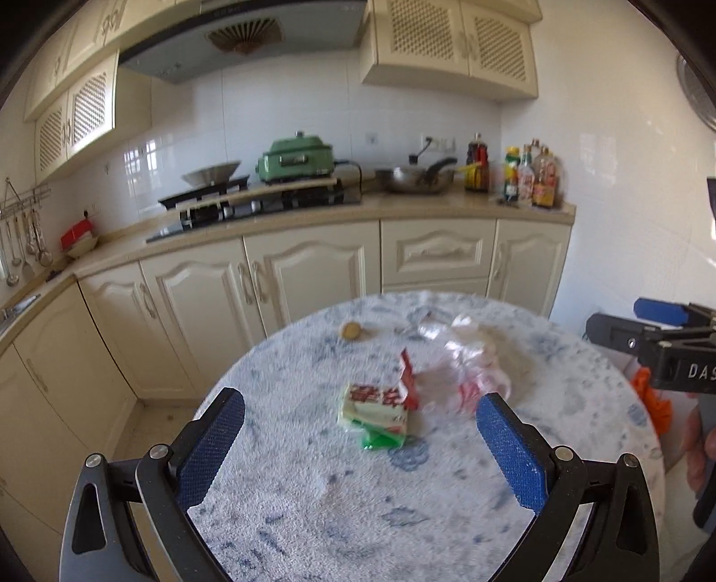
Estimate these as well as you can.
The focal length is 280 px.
Question: Looking at this photo, what's the depth of the point at x=288, y=383 (cm)? Roughly is fine. Write numbers in words.
Answer: thirty-two centimetres

Question: Estimate depth: the point at x=155, y=276. (Unit: cm) Roughly is fine. Write numbers in words.
Answer: seventy-seven centimetres

Question: Checking: how far is the point at x=469, y=266 from my camera right now (cm)? Roughly is fine. Write numbers in words.
Answer: ninety-five centimetres

Question: Work out how far the point at x=474, y=495 is from the point at x=479, y=375. (Unit: cm) Roughly is fine. Write numbers in words.
Answer: fourteen centimetres

Question: What's the camera depth reading for the point at x=474, y=495 (cm)? Roughly is fine. Write numbers in words.
Answer: eighteen centimetres

Question: i need the depth for the point at x=479, y=375
(Unit: cm) Roughly is fine. Write numbers in words.
Answer: twenty-nine centimetres

